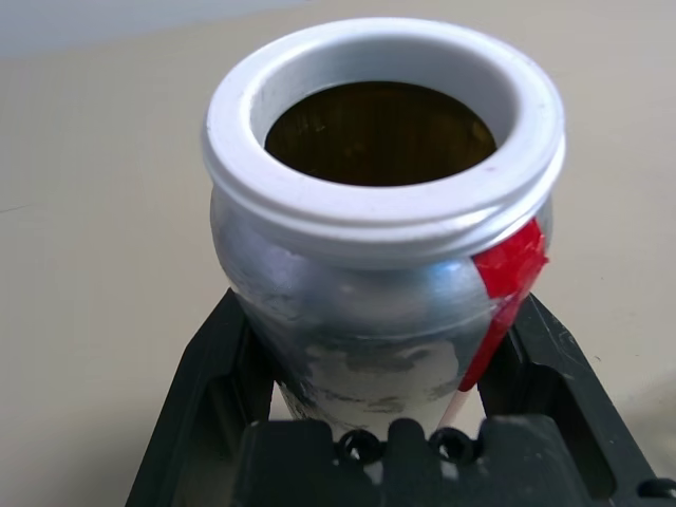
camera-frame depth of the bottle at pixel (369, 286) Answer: 0.058 meters
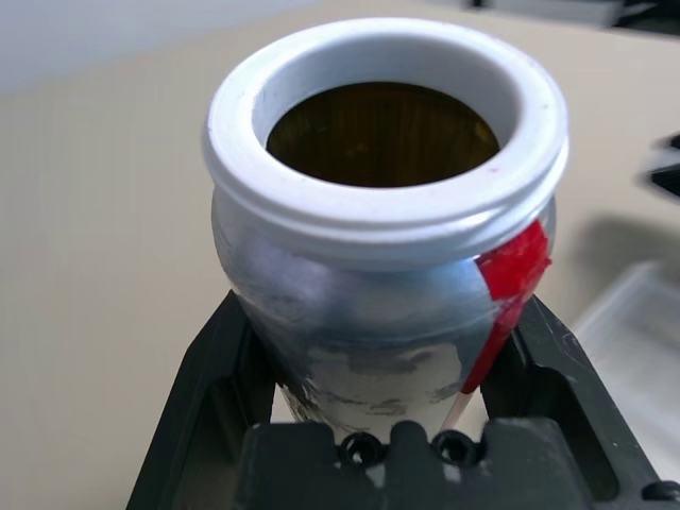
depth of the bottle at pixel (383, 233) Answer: 0.051 meters
